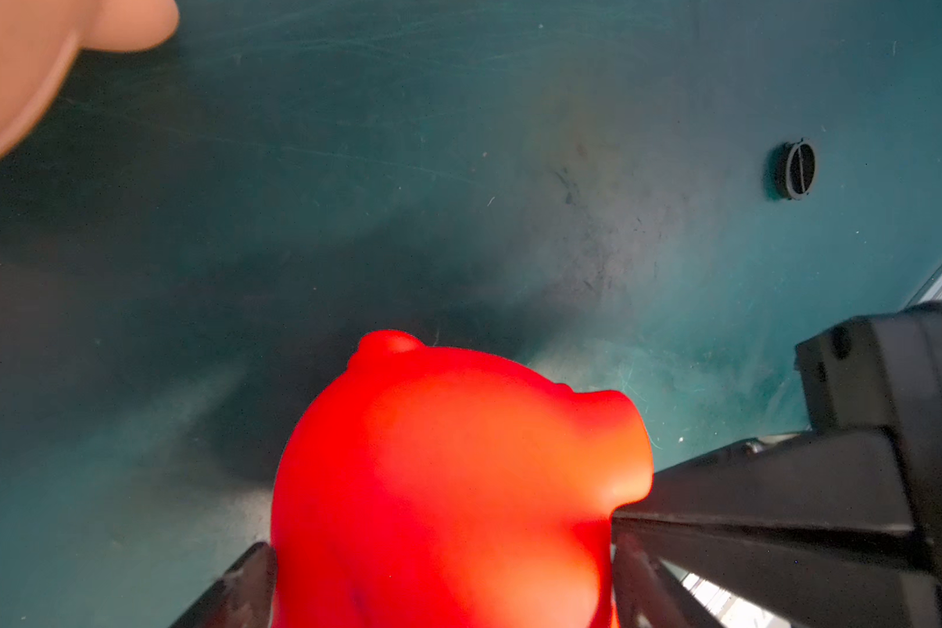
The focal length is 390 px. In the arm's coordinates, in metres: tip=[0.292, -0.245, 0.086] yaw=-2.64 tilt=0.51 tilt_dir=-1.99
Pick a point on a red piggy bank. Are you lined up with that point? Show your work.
Red piggy bank: at (451, 477)
Going straight down, the gripper lands at: (443, 529)
Gap right in the picture ≈ 0.001 m
Gap up in the picture ≈ 0.014 m
Picture right, in the arm's axes = (cos(yaw), sin(yaw)) = (cos(-2.64), sin(-2.64)) = (-0.877, -0.481)
Picture up, in the arm's axes = (-sin(yaw), cos(yaw)) = (0.481, -0.877)
Move = gap right × picture right + gap up × picture up = 0.001 × (-0.877, -0.481) + 0.014 × (0.481, -0.877) = (0.006, -0.013) m
Goal = tip + move = (0.292, -0.245) + (0.006, -0.013) = (0.298, -0.258) m
Length of the move = √(0.006² + (-0.013)²) = 0.014 m
Lined up (within 0.02 m)? 0.014 < 0.02, so yes
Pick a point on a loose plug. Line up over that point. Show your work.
Loose plug: at (795, 169)
Going straight down, the gripper lands at: (443, 529)
Gap right in the picture ≈ 0.277 m
Gap up in the picture ≈ 0.105 m
Picture right, in the arm's axes = (cos(yaw), sin(yaw)) = (cos(-2.64), sin(-2.64)) = (-0.877, -0.481)
Picture up, in the arm's axes = (-sin(yaw), cos(yaw)) = (0.481, -0.877)
Move = gap right × picture right + gap up × picture up = 0.277 × (-0.877, -0.481) + 0.105 × (0.481, -0.877) = (-0.192, -0.225) m
Goal = tip + move = (0.292, -0.245) + (-0.192, -0.225) = (0.100, -0.470) m
Length of the move = √((-0.192)² + (-0.225)²) = 0.296 m
Lined up to begin with (within 0.02 m)? 0.296 ≥ 0.02, so no
